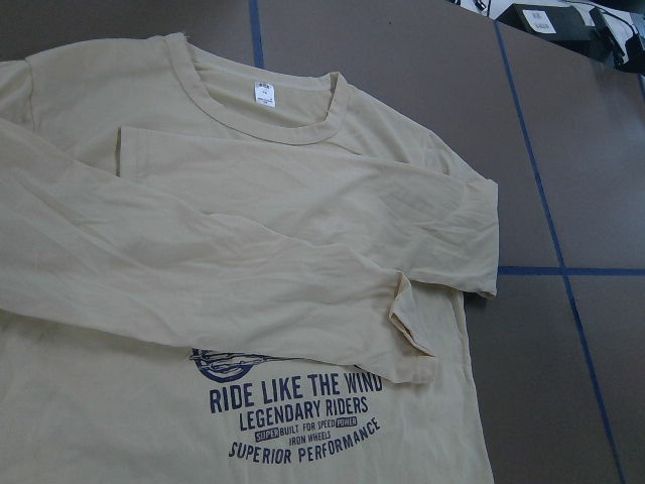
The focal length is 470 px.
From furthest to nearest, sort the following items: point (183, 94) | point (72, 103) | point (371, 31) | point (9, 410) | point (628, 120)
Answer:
point (628, 120) → point (371, 31) → point (183, 94) → point (72, 103) → point (9, 410)

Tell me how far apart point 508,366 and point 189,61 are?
1.438ft

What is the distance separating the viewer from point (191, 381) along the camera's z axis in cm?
33.6

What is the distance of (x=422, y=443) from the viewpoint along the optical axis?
411mm

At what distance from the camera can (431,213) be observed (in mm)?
507

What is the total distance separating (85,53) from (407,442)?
0.420m

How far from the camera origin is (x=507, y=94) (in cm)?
66.9

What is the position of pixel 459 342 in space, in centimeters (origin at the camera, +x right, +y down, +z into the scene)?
(13.6, 9.8, 47.1)

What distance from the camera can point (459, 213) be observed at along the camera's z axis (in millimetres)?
524

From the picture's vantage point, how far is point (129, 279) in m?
0.337

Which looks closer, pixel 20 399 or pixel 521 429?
pixel 20 399

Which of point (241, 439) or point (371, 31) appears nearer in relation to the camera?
point (241, 439)

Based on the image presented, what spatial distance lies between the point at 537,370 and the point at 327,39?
435mm

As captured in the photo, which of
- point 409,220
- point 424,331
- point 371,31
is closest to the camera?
point 424,331

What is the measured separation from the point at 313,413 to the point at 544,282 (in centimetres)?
35.4

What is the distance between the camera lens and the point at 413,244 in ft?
1.570

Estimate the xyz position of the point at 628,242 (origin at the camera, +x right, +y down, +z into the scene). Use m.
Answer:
(0.456, -0.003, 0.698)

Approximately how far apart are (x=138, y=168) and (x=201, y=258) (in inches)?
3.40

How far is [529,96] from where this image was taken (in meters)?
0.696

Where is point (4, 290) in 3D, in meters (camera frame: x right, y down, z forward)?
(-0.202, 0.029, 0.296)

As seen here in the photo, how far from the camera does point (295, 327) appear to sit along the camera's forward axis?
386 mm

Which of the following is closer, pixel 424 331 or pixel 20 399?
pixel 20 399

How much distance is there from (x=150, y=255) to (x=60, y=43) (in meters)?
0.188
